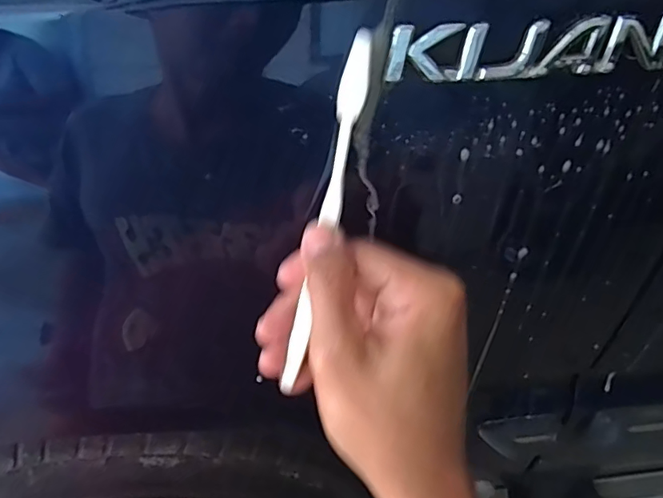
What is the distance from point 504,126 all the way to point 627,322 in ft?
0.656

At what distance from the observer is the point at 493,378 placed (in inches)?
15.47

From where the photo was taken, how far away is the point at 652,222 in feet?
0.985

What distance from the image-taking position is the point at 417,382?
0.722ft

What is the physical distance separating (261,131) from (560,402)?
1.171 ft

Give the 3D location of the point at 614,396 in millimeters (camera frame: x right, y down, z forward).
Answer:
(234, 122, 441)

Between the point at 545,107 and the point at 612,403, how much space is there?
306 millimetres

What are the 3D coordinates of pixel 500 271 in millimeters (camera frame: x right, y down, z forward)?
(99, 13, 312)

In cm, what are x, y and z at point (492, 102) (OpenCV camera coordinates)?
(7.4, -6.7, 24.4)

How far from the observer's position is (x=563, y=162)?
269 mm

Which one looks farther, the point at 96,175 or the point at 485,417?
the point at 96,175

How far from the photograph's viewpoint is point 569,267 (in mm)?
315

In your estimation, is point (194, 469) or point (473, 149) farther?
point (194, 469)

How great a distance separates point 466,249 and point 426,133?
3.07 inches

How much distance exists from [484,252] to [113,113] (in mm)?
401

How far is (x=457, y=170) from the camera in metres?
0.264

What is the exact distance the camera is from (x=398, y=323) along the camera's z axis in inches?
9.03

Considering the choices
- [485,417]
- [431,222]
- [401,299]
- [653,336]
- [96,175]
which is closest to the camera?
[401,299]

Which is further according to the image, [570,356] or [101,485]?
[101,485]

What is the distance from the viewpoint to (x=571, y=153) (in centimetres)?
26.6

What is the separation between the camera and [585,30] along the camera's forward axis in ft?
0.748

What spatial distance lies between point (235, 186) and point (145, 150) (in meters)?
0.098

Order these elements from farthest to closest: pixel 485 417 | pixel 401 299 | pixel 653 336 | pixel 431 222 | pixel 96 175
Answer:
pixel 96 175 > pixel 485 417 > pixel 653 336 > pixel 431 222 > pixel 401 299
